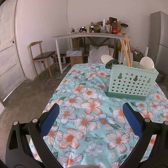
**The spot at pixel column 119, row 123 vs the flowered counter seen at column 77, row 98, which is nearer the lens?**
the spot at pixel column 119, row 123

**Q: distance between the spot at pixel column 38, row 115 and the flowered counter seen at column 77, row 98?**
77.8 cm

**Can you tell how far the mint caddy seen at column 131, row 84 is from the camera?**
25.3 cm

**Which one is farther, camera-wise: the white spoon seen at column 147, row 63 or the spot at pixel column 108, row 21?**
the spot at pixel column 108, row 21

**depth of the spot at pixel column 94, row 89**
32.1 cm

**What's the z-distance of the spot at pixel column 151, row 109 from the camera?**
21.7 cm

